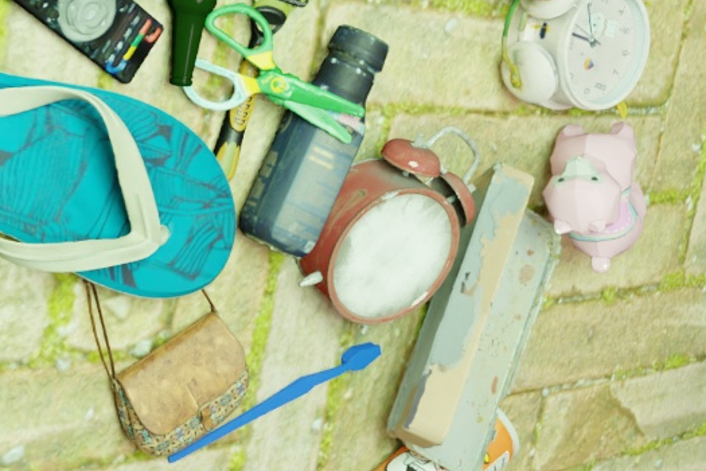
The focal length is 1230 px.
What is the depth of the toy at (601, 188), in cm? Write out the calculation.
Edges: (597, 132), (597, 273)
Real size ≈ 11.1 cm
Apparent size = 273 − 132 = 141 px
Depth = focal length × real size ÷ apparent size = 1230 × 11.1 ÷ 141 = 96.8 cm
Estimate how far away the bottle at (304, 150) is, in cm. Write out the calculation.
Edges: (369, 32), (270, 247)
Real size ≈ 16.1 cm
Apparent size = √((369 − 270)² + (247 − 32)²) = 237 px
Depth = focal length × real size ÷ apparent size = 1230 × 16.1 ÷ 237 = 83.6 cm
